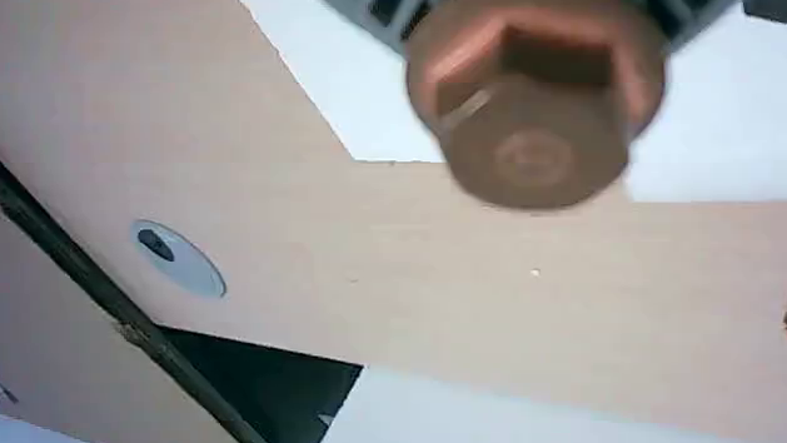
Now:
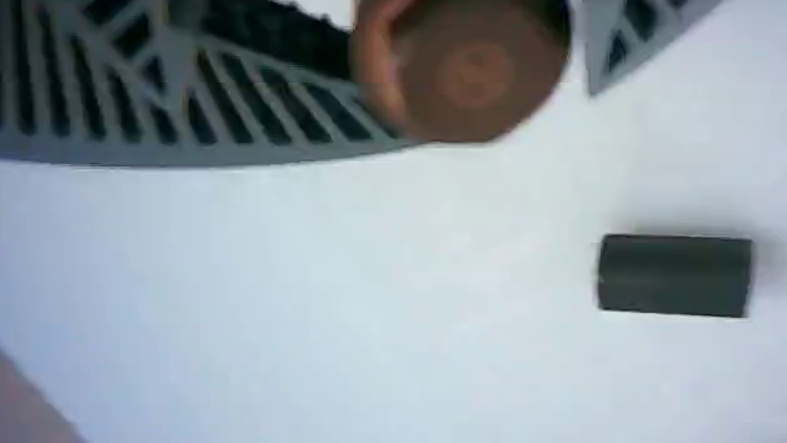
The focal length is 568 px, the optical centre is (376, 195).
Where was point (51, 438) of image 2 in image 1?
out of view
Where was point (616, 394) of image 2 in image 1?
out of view
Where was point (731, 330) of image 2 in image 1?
out of view
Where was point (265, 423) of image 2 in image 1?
out of view
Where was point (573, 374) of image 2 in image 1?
out of view
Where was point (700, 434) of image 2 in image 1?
out of view
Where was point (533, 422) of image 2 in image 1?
out of view
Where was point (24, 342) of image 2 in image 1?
out of view
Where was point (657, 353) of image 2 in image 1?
out of view
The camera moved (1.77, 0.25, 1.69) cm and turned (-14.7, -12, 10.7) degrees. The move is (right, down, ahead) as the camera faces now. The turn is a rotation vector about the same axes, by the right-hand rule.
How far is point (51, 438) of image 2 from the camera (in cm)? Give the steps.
In image 1: out of view, so can't triangulate
Depth by eye ≈ 18.6 cm
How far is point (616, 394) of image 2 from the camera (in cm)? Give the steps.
In image 1: out of view, so can't triangulate
Depth by eye ≈ 25.9 cm
